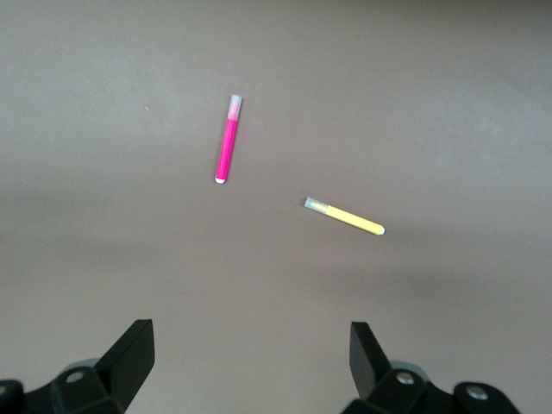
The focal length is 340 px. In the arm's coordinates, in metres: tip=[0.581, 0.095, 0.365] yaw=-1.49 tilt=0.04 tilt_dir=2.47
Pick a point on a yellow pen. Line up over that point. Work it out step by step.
Yellow pen: at (340, 215)
Where the gripper would land: (276, 211)
Offset right in the image: about 0.101 m
Offset up in the image: about -0.007 m
Image right, in the arm's axes = (cos(yaw), sin(yaw)) = (cos(-1.49), sin(-1.49)) = (0.081, -0.997)
Image up, in the arm's axes = (-sin(yaw), cos(yaw)) = (0.997, 0.081)
Move = offset right * image right + offset up * image up = 0.101 * (0.081, -0.997) + (-0.007) * (0.997, 0.081) = (0.001, -0.101) m
Target = tip + move = (0.581, 0.095) + (0.001, -0.101) = (0.582, -0.006) m
Length of the move = sqrt(0.001^2 + (-0.101)^2) = 0.101 m
Lined up already (within 0.02 m)? 0.101 >= 0.02, so no
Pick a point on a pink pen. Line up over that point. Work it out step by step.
Pink pen: at (228, 137)
Where the gripper would land: (276, 211)
Offset right in the image: about -0.070 m
Offset up in the image: about 0.115 m
Image right, in the arm's axes = (cos(yaw), sin(yaw)) = (cos(-1.49), sin(-1.49)) = (0.081, -0.997)
Image up, in the arm's axes = (-sin(yaw), cos(yaw)) = (0.997, 0.081)
Move = offset right * image right + offset up * image up = -0.070 * (0.081, -0.997) + 0.115 * (0.997, 0.081) = (0.109, 0.079) m
Target = tip + move = (0.581, 0.095) + (0.109, 0.079) = (0.690, 0.174) m
Length of the move = sqrt(0.109^2 + 0.079^2) = 0.135 m
Lined up already (within 0.02 m)? 0.135 >= 0.02, so no
